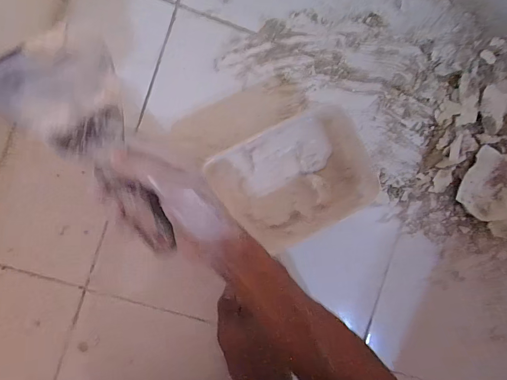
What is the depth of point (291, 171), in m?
0.421
